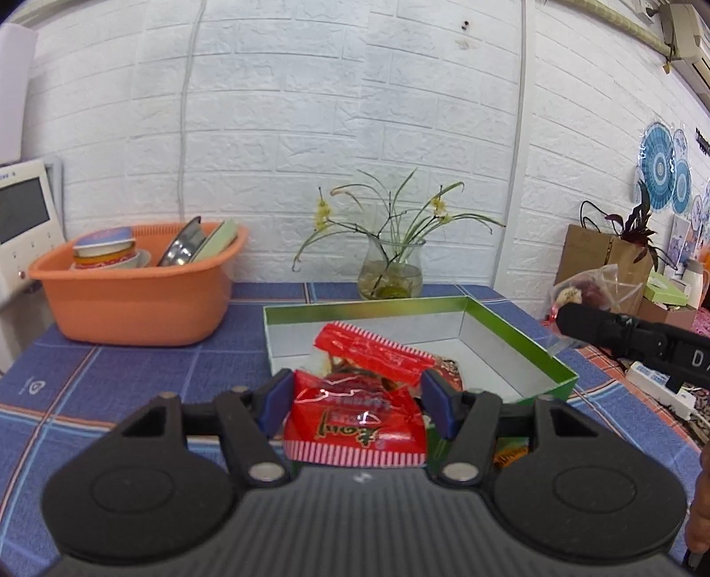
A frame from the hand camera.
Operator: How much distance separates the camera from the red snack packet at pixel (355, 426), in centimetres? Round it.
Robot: Close to 13 centimetres.
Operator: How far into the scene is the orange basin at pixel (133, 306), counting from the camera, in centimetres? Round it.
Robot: It's 32 centimetres away.
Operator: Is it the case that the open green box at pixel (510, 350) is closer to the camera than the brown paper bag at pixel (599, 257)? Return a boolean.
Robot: true
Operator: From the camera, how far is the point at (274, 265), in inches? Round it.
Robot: Roughly 24 inches from the viewpoint.
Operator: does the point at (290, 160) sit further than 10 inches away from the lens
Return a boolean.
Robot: true
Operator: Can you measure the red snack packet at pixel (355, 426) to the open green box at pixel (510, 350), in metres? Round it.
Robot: Around 0.30 metres, point to point.
